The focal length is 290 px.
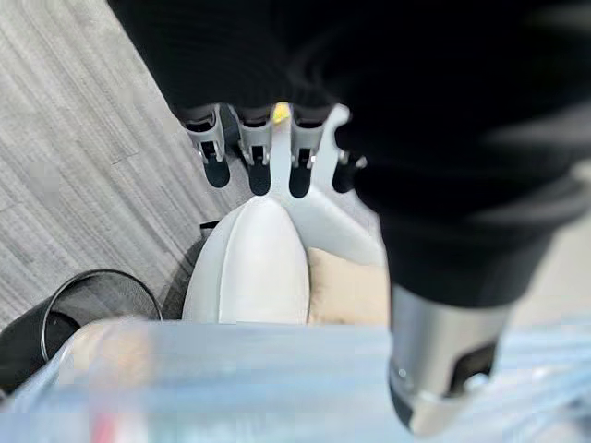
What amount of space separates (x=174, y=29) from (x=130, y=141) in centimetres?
104.6

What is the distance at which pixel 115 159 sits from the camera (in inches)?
33.92

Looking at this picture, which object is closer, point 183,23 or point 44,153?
point 183,23

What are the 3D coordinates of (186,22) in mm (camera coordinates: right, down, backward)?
(-23, -43, -58)

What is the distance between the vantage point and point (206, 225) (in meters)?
1.136

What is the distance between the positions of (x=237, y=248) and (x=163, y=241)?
1.001 ft

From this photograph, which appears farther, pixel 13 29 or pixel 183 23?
pixel 13 29

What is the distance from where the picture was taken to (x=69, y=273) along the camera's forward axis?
66.7 cm

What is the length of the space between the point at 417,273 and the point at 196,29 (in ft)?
0.226

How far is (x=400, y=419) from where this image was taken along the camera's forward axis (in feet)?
0.277

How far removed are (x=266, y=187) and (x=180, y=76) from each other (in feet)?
0.373

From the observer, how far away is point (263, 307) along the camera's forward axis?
65.6 centimetres

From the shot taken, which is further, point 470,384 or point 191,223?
point 191,223

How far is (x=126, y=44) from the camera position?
106.3 centimetres

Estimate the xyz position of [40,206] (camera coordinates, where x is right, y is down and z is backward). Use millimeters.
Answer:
(-585, -72, -654)

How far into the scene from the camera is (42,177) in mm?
675

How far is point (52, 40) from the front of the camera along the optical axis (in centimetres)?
79.4

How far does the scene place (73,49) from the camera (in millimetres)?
846

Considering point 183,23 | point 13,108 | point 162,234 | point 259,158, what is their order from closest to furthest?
point 183,23, point 259,158, point 13,108, point 162,234

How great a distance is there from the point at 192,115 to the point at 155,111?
1182 mm

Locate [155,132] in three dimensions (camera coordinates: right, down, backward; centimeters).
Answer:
(-52.4, -38.4, -105.3)

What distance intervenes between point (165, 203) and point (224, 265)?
1.268 feet

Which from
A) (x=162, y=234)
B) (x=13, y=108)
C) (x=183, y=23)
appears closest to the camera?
(x=183, y=23)
